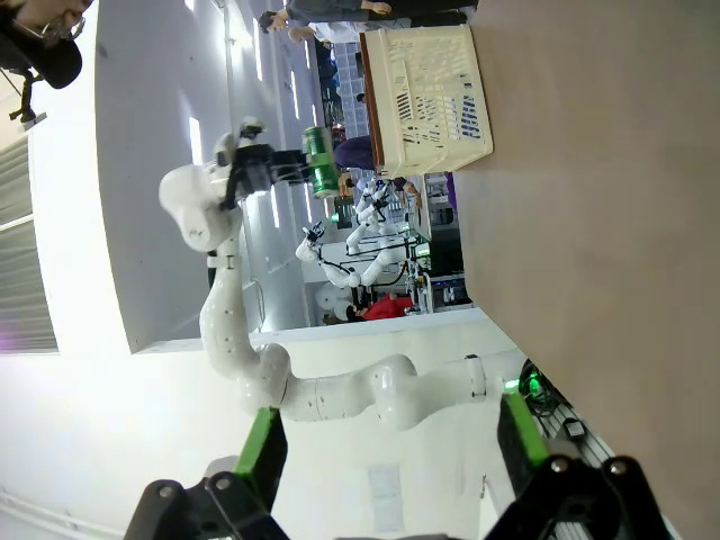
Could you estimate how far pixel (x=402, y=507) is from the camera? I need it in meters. 1.84 metres.
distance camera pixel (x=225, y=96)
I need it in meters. 3.26 metres.
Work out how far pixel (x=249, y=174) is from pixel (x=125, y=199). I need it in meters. 1.70 metres.
